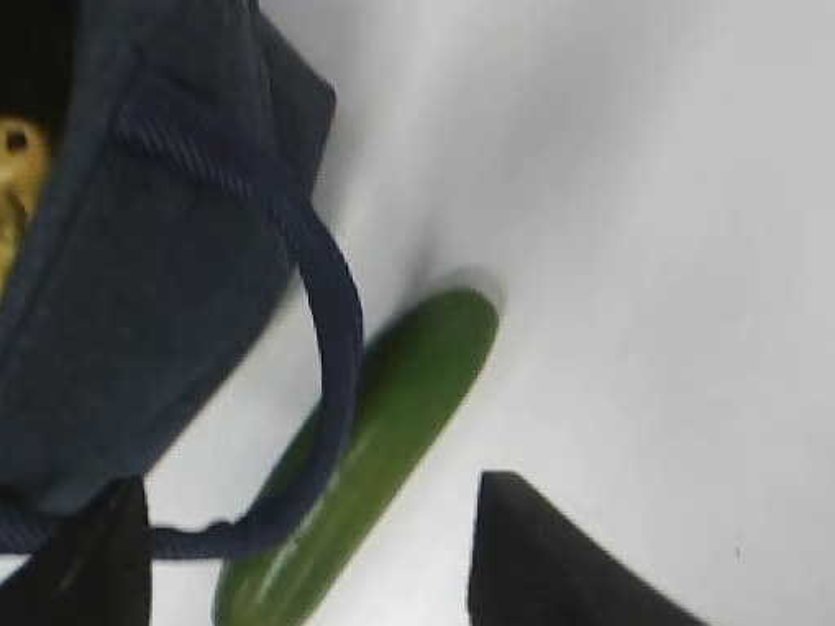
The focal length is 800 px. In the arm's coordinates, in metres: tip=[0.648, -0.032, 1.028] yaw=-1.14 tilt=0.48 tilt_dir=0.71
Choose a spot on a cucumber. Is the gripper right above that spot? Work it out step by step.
Cucumber: pixel (365, 466)
Going straight down, the gripper lands at: (371, 443)
Error right in the image ≈ -0.002 m
Error up in the image ≈ -0.009 m
Image right, in the arm's axes = (cos(yaw), sin(yaw)) = (cos(-1.14), sin(-1.14)) = (0.418, -0.909)
Image up, in the arm's axes = (-sin(yaw), cos(yaw)) = (0.909, 0.418)
Move = error right × image right + error up × image up = -0.002 × (0.418, -0.909) + (-0.009) × (0.909, 0.418) = (-0.009, -0.002) m
New position = tip + move = (0.648, -0.032) + (-0.009, -0.002) = (0.639, -0.034) m
Distance to move = √((-0.009)² + (-0.002)²) = 0.009 m
Lined up (within 0.02 m)? 0.009 < 0.02, so yes
